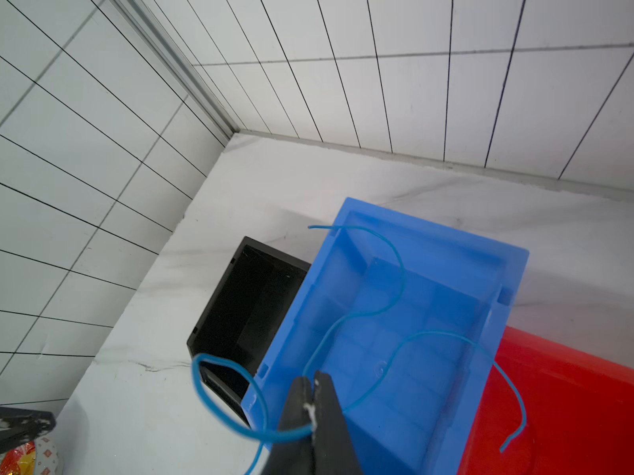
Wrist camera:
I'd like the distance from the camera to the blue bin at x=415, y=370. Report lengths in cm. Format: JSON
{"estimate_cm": 28.2}
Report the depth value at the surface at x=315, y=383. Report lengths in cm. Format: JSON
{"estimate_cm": 8.6}
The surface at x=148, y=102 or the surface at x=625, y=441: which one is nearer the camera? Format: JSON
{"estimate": "surface at x=625, y=441"}
